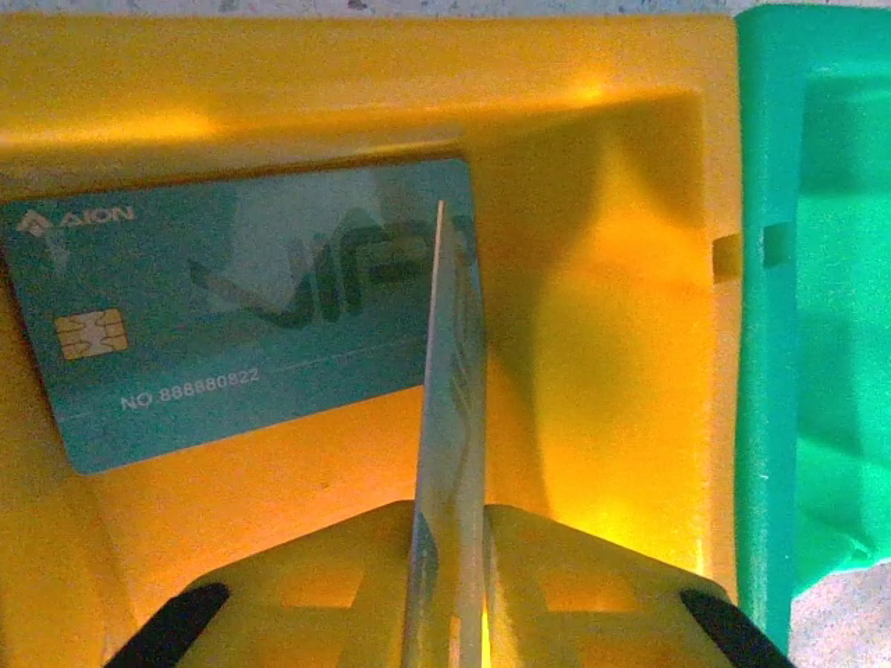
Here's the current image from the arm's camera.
<question>State whether the green bin at column 822, row 279 lies to the right or left of the teal VIP card at column 238, row 327 as seen in the image.</question>
<answer>right</answer>
<question>Taking the yellow bin at column 613, row 350 as the reference, is the green bin at column 822, row 279 farther or closer from the camera's point of view?</question>
<answer>farther</answer>
<question>To reach the yellow bin at column 613, row 350, which way would the teal VIP card at column 238, row 327 need to slide across the image, right or left?</question>
<answer>right</answer>
<question>Is the teal VIP card at column 238, row 327 closer to the camera or farther from it than the green bin at column 822, row 279?</question>
<answer>closer</answer>
